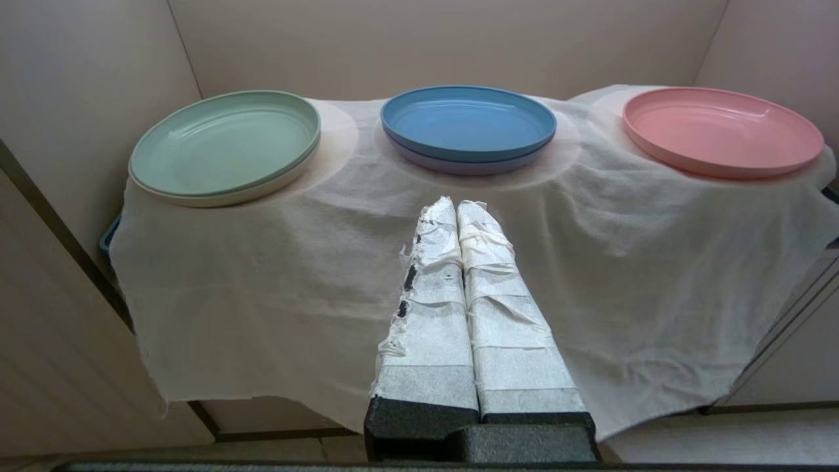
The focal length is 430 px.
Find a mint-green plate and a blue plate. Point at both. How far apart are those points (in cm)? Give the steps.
Mint-green plate: pixel (234, 139), depth ≈ 47.9 cm
Blue plate: pixel (461, 123), depth ≈ 50.9 cm
Offset across the image ≈ 26.1 cm
Depth offset = 50.9 − 47.9 = 3.0 cm
Straight-line distance = √(offset across the image² + depth offset²) = √(26.1² + 3.0²) = 26.3 cm
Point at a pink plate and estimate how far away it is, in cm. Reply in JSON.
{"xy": [721, 133], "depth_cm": 50.0}
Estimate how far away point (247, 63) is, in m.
0.65
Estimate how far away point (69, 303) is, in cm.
43.8
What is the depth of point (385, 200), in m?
0.42
